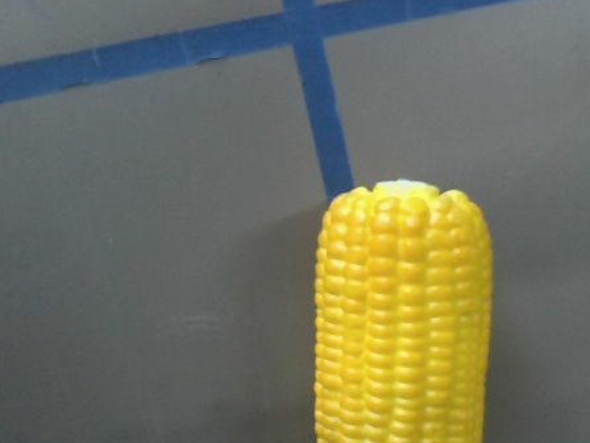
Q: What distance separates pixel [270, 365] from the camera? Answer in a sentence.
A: The estimated depth of pixel [270, 365] from the camera is 19.4 cm.
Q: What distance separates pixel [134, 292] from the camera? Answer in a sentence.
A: The estimated depth of pixel [134, 292] from the camera is 18.5 cm.
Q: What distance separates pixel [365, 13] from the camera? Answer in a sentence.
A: The estimated depth of pixel [365, 13] from the camera is 19.1 cm.
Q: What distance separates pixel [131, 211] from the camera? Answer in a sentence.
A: The estimated depth of pixel [131, 211] from the camera is 18.3 cm.
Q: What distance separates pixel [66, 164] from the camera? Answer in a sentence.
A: The estimated depth of pixel [66, 164] from the camera is 17.9 cm.
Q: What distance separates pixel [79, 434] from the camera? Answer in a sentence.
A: The estimated depth of pixel [79, 434] from the camera is 18.5 cm.
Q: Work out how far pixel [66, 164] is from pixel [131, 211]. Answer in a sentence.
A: Measured point to point, pixel [66, 164] and pixel [131, 211] are 2.2 cm apart.
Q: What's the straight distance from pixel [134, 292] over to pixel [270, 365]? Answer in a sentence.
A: Between pixel [134, 292] and pixel [270, 365], the distance is 4.8 cm.
